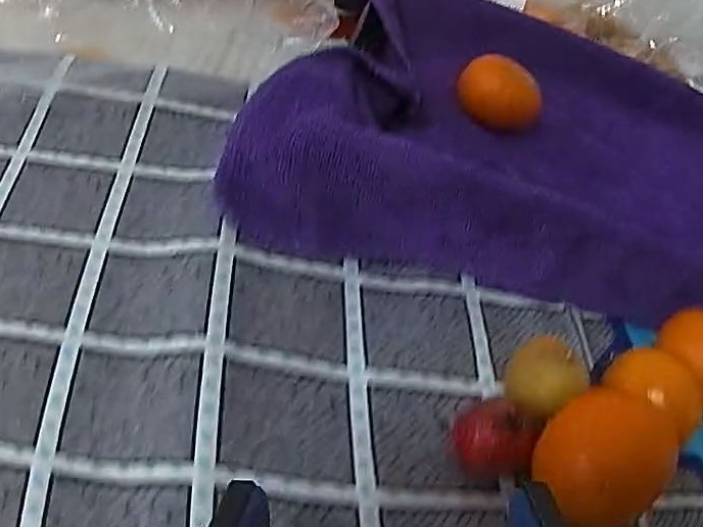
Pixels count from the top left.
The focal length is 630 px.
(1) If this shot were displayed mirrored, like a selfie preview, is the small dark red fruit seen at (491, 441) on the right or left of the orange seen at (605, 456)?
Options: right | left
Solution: right
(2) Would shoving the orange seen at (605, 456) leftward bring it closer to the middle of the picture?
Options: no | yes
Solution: yes
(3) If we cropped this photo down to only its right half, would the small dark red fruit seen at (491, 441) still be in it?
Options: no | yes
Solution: yes
